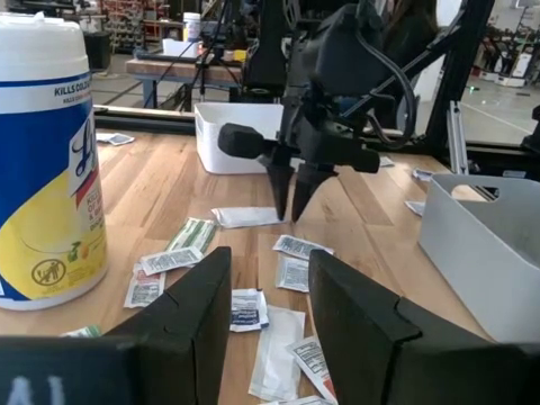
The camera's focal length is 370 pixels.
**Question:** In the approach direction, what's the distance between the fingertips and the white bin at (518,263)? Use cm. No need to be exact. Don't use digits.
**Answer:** fourteen centimetres

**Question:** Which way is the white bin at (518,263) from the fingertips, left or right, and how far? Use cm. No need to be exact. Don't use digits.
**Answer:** right by nineteen centimetres

